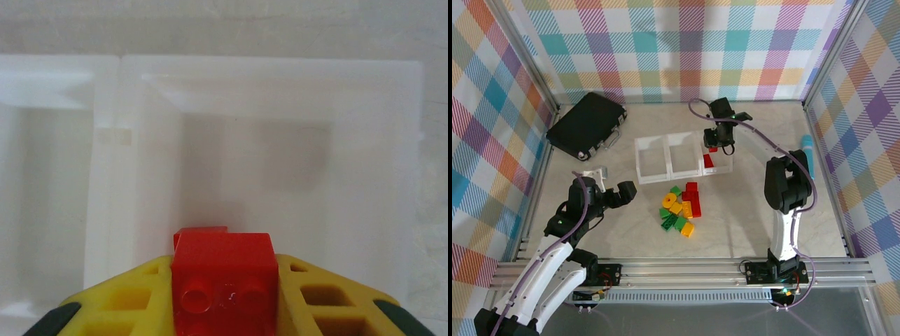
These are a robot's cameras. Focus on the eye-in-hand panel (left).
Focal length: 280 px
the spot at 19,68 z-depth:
12 cm.
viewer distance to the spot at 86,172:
20 cm.
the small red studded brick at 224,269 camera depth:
8 cm.
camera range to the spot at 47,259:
20 cm.
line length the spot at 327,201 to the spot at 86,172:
17 cm.
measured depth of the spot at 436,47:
17 cm.
